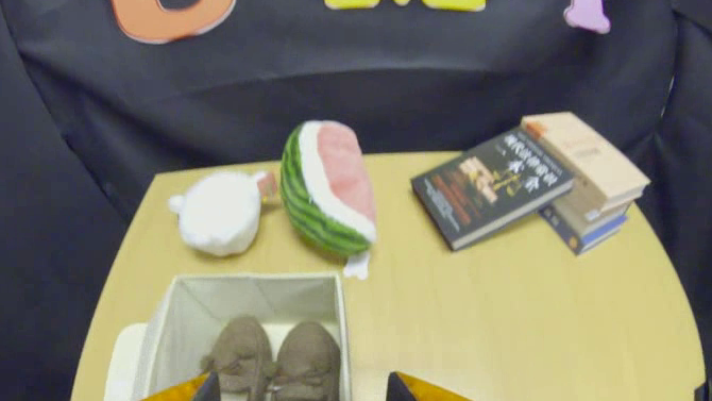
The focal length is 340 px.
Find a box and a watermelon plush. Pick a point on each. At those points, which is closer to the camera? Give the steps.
Box: pixel (162, 348), depth ≈ 30.2 cm
Watermelon plush: pixel (322, 178), depth ≈ 50.7 cm
Compare the depths: 30.2 < 50.7
Answer: box
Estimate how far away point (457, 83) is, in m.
0.69
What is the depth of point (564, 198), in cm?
49.5
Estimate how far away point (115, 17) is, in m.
0.53
